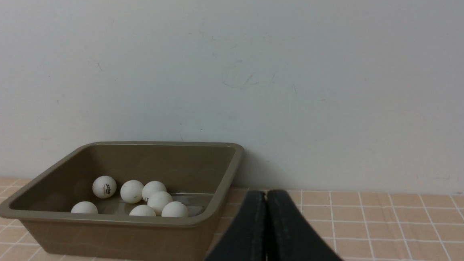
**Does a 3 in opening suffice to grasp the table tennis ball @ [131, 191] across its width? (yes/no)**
yes

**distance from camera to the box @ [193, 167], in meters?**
0.641 m

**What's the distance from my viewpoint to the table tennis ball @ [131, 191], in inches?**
24.4 in

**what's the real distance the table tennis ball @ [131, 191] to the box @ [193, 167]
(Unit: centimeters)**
11.1 cm

